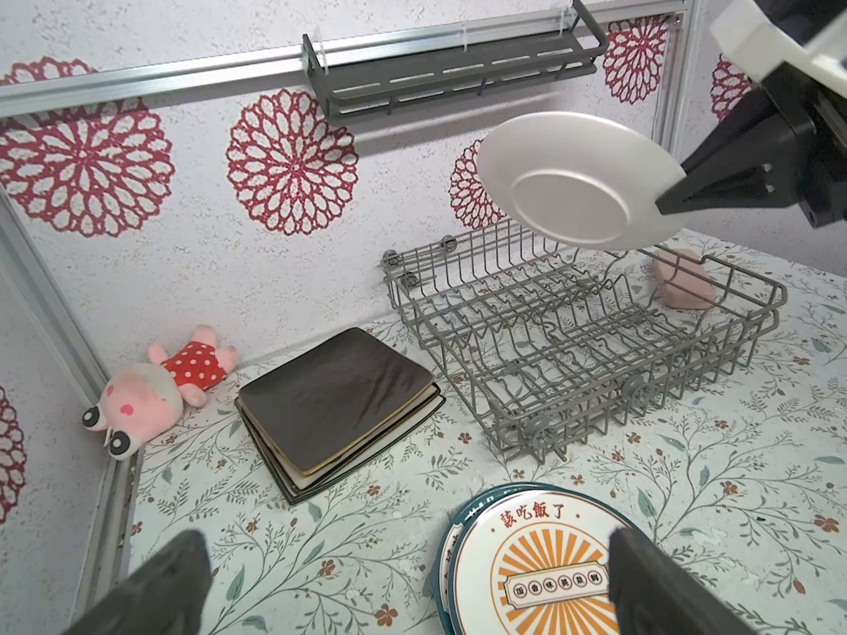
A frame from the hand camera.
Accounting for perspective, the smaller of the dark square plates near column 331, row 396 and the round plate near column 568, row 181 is the round plate.
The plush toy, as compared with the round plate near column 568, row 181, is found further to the left in the image.
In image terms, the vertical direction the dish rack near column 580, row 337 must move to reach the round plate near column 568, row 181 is up.
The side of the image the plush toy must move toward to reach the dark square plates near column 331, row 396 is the right.
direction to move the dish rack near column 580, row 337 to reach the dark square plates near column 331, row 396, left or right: left
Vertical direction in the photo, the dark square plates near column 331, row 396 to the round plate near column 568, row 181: up.
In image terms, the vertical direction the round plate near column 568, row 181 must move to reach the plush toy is down.
